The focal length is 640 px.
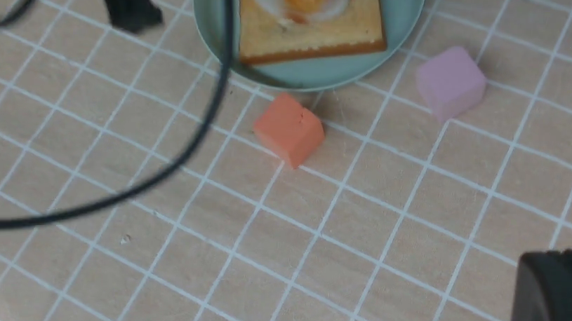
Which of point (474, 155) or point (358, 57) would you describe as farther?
point (358, 57)

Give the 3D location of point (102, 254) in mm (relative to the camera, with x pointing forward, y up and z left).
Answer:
(476, -69, 135)

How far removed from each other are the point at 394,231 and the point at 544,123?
0.13 meters

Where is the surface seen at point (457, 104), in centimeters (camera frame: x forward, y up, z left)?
(44.7, 4.0, -12.1)

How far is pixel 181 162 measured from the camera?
19.15 inches

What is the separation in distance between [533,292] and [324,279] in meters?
0.35

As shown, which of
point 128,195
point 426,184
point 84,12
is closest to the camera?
point 426,184

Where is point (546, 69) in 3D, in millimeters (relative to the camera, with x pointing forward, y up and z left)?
(466, 67, -193)

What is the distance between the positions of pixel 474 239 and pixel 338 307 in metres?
0.10

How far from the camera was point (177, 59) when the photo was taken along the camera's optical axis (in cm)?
52.4

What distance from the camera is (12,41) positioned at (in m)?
0.56

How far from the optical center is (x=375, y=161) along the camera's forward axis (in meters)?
0.47

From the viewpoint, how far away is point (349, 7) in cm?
49.0

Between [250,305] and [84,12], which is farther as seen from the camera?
[84,12]

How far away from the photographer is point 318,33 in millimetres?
489

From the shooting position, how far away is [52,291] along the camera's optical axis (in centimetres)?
47.2

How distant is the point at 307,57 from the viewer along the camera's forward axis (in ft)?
1.63

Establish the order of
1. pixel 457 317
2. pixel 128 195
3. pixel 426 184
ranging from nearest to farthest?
pixel 457 317 < pixel 426 184 < pixel 128 195

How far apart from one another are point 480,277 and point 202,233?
0.20 m

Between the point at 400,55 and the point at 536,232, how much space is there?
0.17 meters

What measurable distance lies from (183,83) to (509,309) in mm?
296

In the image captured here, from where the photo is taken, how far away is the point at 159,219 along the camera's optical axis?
47.8cm

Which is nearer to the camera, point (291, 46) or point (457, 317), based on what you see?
point (457, 317)
